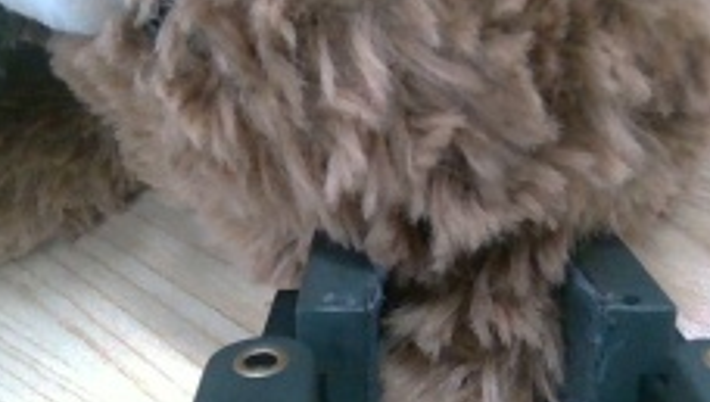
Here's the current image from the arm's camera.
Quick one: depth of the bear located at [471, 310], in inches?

3.2

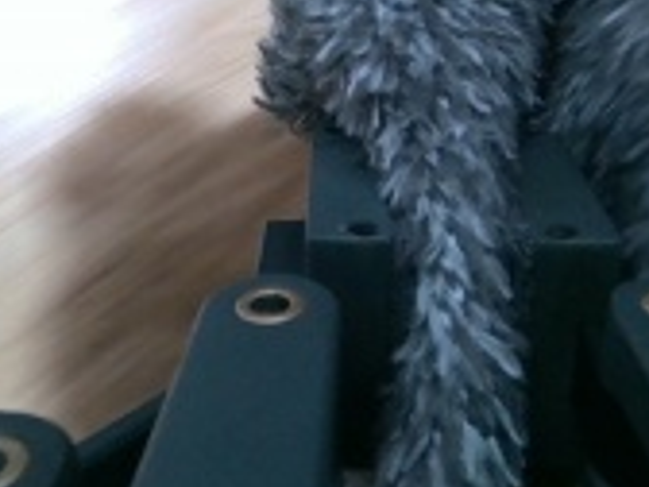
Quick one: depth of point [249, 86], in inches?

11.8

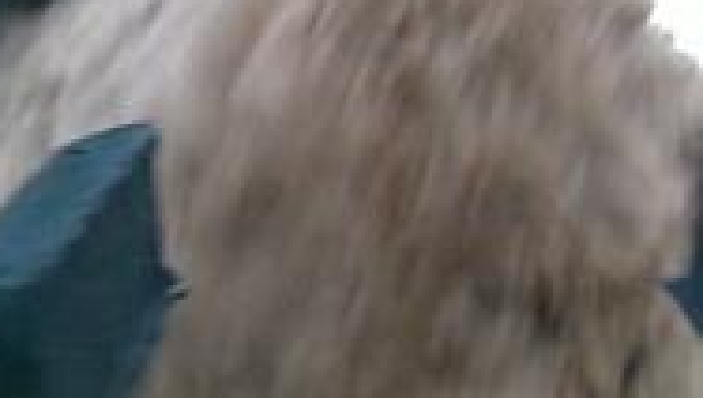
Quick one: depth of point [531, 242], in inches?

5.6

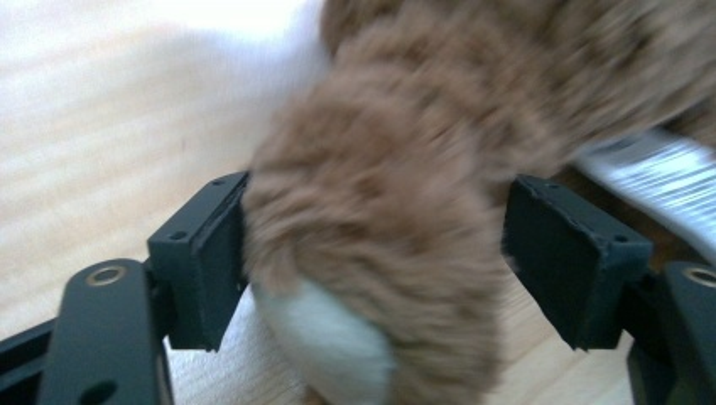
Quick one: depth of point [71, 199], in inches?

5.3

